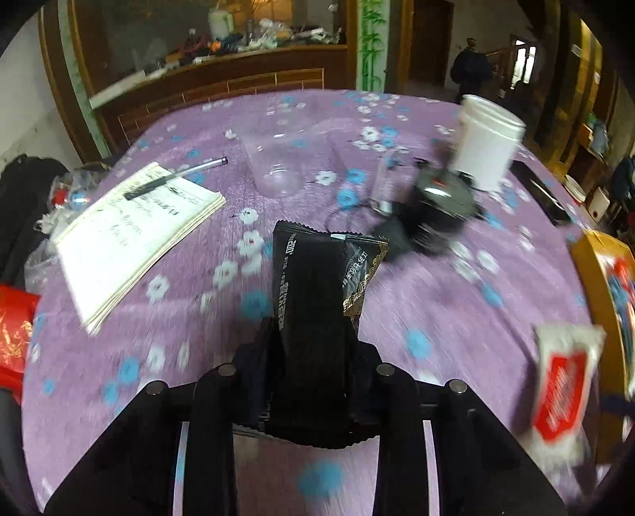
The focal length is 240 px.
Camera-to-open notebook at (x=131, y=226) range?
The open notebook at (x=131, y=226) has a depth from the camera of 21.5 centimeters.
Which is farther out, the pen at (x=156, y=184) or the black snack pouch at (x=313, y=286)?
Between the pen at (x=156, y=184) and the black snack pouch at (x=313, y=286), the one lying at greater depth is the pen.
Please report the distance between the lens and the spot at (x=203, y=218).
Looking through the camera, the spot at (x=203, y=218) is about 22.0 centimeters away.
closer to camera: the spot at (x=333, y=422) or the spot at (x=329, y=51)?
Measured from the camera, the closer of the spot at (x=333, y=422) and the spot at (x=329, y=51) is the spot at (x=333, y=422).
